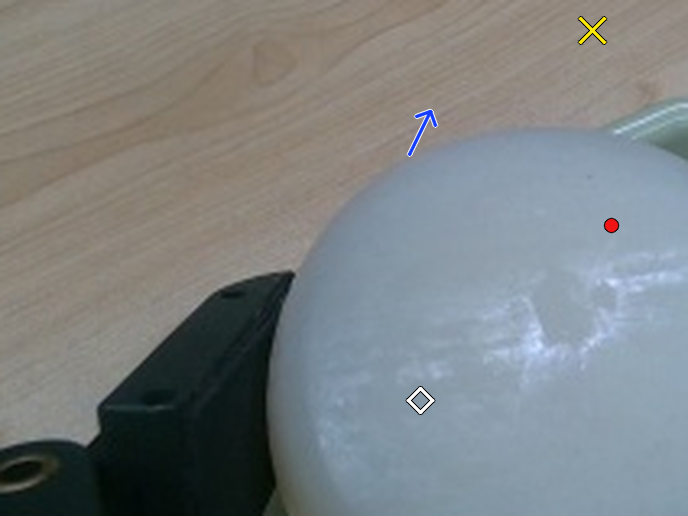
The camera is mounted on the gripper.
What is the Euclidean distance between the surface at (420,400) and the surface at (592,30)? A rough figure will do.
0.15 m.
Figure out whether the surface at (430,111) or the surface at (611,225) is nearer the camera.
The surface at (611,225).
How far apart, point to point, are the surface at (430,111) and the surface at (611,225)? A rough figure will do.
0.11 m.
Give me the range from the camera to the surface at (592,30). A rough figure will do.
0.19 m.
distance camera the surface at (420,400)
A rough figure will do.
0.07 m.
